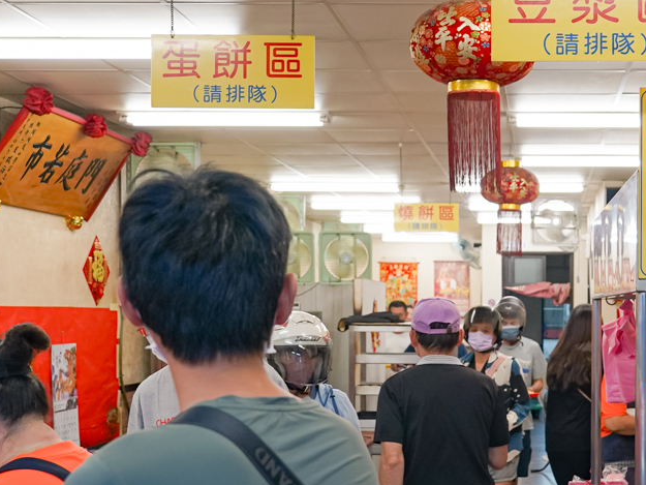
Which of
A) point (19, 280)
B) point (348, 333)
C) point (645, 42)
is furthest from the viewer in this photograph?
point (348, 333)

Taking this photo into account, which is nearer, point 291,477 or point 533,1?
point 291,477

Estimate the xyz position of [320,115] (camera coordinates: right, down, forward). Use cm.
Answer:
(-2, -106, 1030)

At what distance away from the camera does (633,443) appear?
6412 millimetres

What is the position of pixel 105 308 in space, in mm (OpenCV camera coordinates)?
(-1942, 584, 11302)

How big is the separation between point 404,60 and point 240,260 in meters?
6.78

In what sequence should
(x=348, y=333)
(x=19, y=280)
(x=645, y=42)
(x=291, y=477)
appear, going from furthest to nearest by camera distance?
(x=348, y=333) → (x=19, y=280) → (x=645, y=42) → (x=291, y=477)

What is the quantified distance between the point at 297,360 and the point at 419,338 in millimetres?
633

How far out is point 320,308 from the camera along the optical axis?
14585 millimetres

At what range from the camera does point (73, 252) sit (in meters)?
10.6

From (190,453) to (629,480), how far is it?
4659 millimetres

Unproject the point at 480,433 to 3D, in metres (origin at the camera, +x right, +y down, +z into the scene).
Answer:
(0.60, 0.73, 4.82)

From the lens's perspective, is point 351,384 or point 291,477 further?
point 351,384

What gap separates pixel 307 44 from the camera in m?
5.56

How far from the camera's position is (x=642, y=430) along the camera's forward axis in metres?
3.39

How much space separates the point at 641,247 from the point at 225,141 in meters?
8.61

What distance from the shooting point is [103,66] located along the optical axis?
8228 mm

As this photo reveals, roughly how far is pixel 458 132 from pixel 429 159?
8632 mm

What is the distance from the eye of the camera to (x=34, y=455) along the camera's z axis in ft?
7.24

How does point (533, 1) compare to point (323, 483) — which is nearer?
point (323, 483)

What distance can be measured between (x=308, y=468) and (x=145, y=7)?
560 cm

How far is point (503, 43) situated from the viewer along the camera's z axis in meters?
4.24

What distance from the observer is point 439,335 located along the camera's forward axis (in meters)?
5.01
